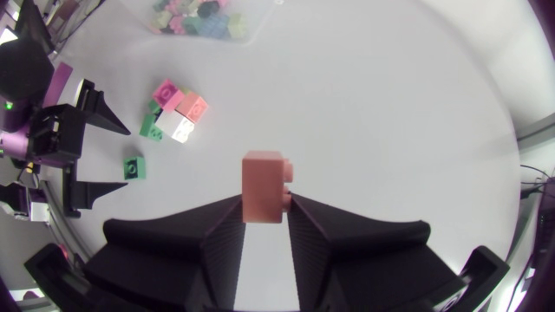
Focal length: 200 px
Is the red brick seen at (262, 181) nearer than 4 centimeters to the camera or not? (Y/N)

N

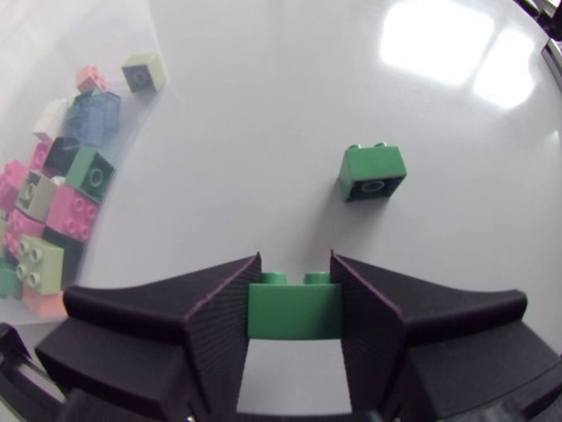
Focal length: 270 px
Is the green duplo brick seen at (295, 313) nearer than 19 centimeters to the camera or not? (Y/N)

Y

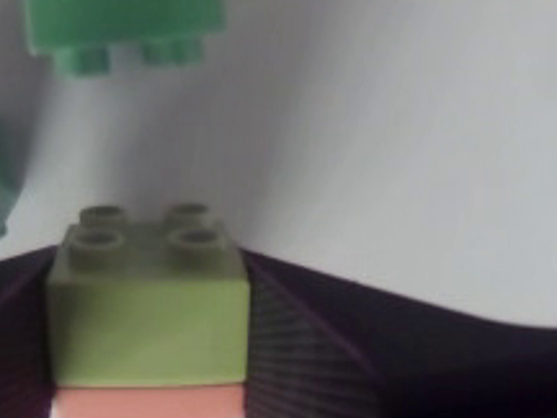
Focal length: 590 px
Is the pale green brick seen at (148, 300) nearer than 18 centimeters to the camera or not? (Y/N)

Y

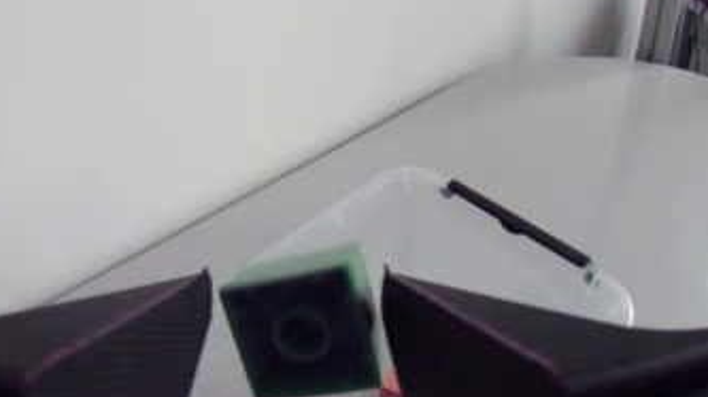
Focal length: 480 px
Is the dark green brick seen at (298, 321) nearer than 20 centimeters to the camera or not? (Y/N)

Y

